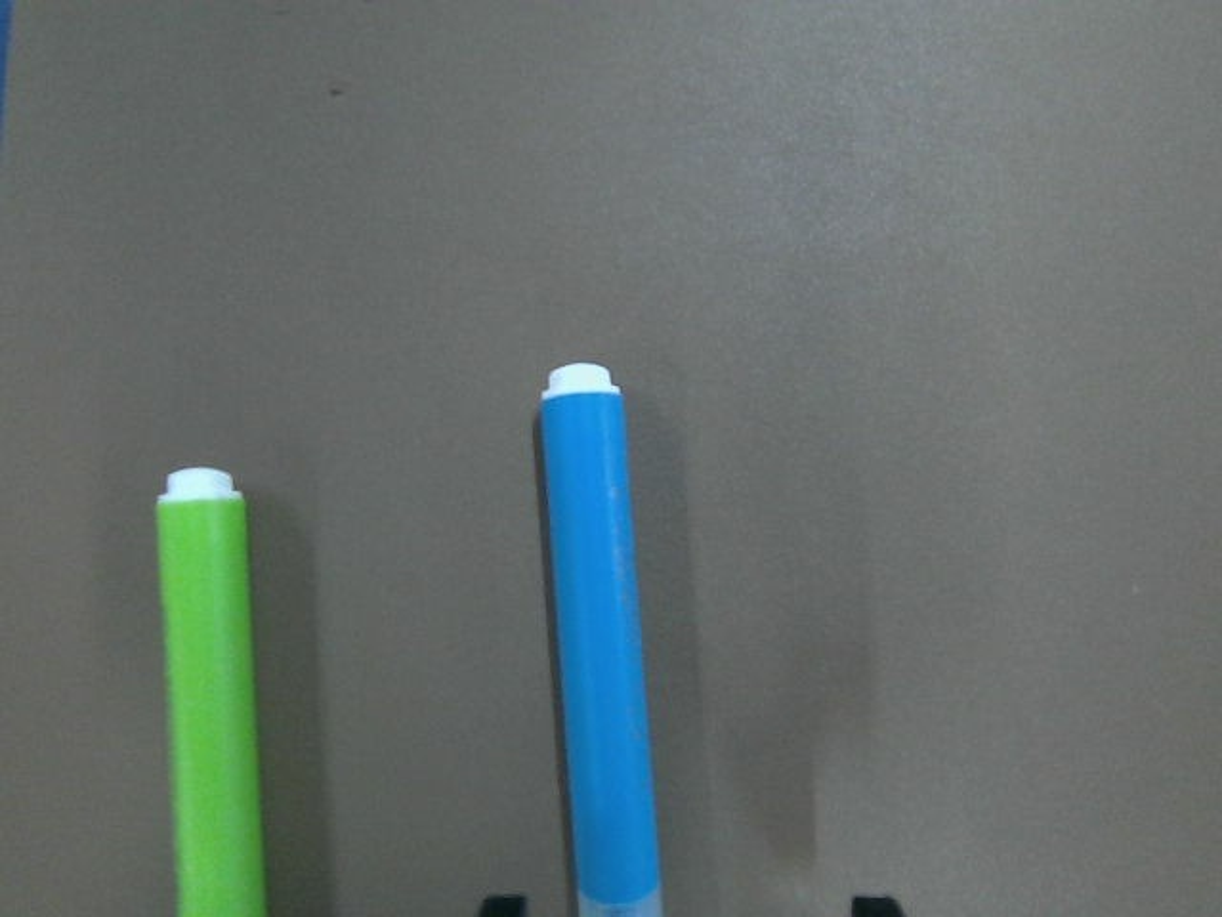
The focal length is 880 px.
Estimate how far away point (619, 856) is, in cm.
15.0
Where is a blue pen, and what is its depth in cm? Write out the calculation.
Location: (583, 405)
Opposite edges: (560, 644), (640, 638)
Span in pixels = sqrt((640 - 560)^2 + (644 - 638)^2) = 80 px
True span: about 1.4 cm
Distance = focal length * true span / span in pixels = 880 * 1.4 / 80 = 15.4 cm
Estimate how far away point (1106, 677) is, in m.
0.169
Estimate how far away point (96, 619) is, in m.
0.169
